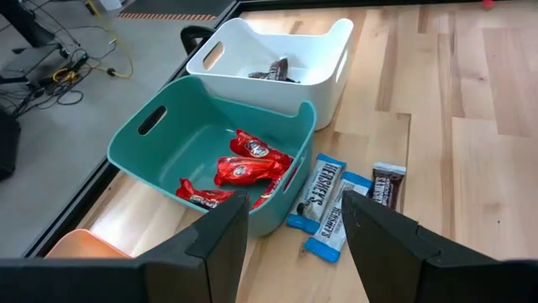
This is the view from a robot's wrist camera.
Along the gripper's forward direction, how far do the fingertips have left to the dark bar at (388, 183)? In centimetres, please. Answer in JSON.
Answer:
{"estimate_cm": 15.2}
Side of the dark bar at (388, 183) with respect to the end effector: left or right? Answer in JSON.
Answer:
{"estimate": "right"}
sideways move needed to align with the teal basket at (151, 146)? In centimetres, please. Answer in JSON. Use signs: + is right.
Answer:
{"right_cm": -15.9}
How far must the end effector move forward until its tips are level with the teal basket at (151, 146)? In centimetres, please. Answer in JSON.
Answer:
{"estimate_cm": 22.1}
